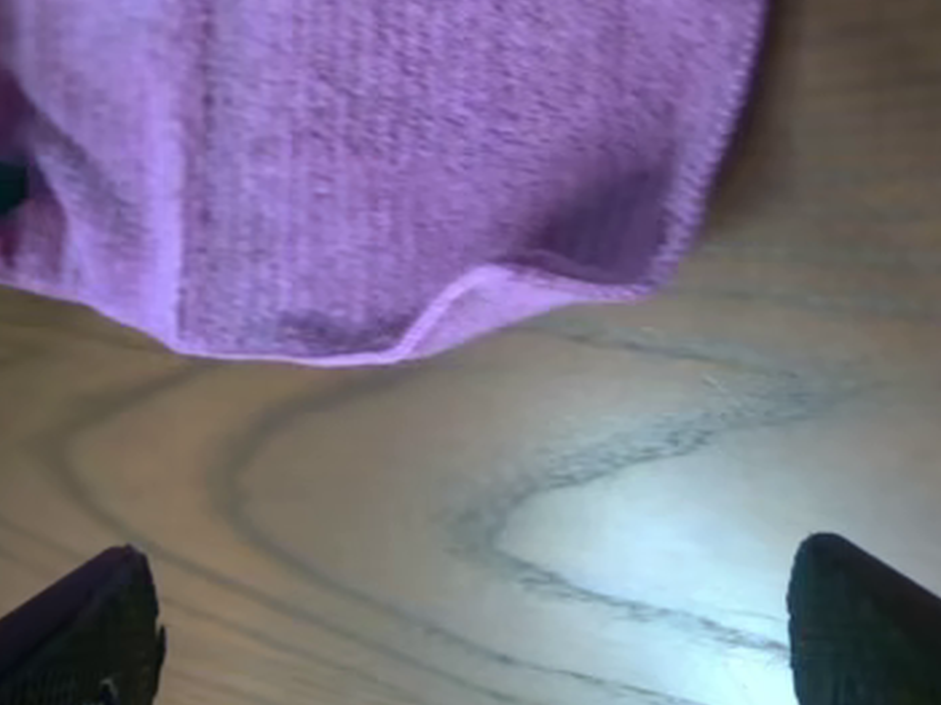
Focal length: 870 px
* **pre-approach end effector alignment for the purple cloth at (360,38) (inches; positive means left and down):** 1.1, -1.4
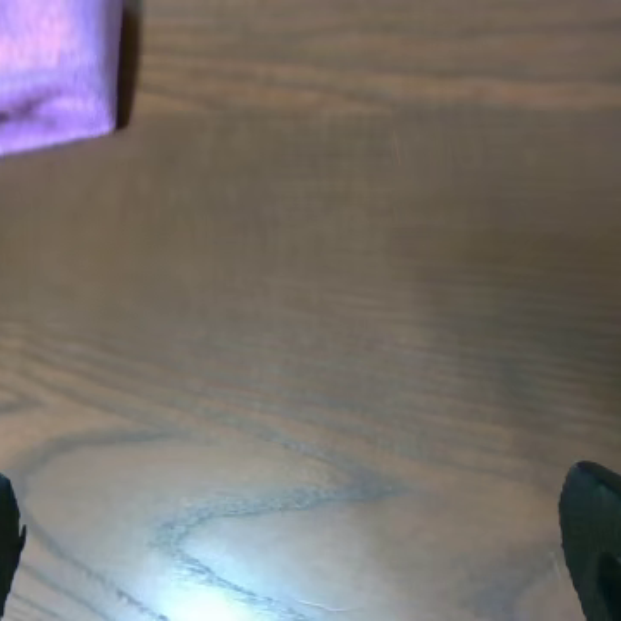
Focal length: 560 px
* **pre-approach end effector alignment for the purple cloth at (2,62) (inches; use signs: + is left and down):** 6.6, -2.6
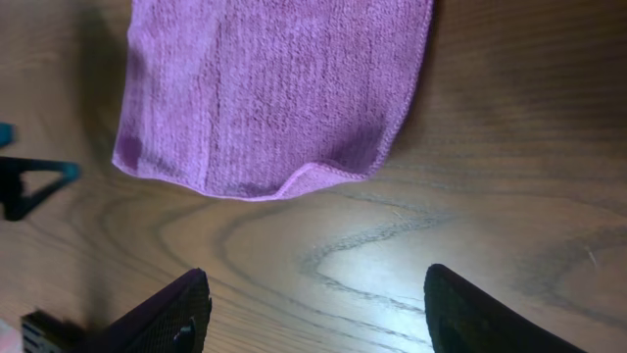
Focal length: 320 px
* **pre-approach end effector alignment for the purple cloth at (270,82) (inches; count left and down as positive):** 1.2, -1.4
